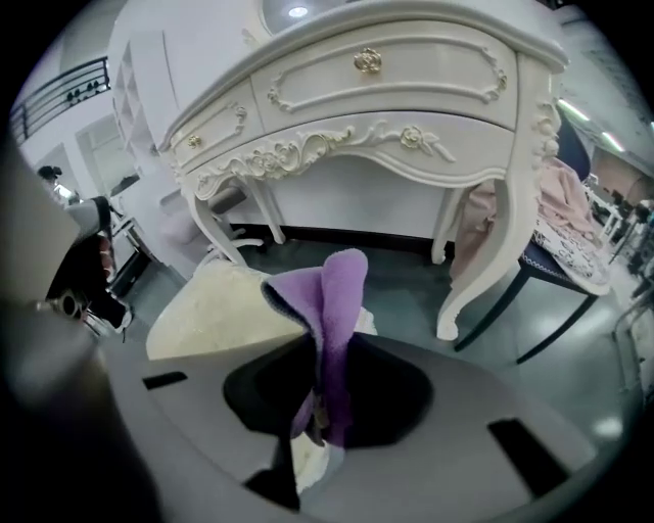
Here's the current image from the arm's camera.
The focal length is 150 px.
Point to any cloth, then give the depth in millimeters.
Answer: (342, 297), 95 mm
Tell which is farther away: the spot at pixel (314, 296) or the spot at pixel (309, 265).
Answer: the spot at pixel (309, 265)
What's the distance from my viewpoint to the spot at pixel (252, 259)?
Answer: approximately 976 mm
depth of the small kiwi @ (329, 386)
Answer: The camera can't see the small kiwi from here.
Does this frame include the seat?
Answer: yes
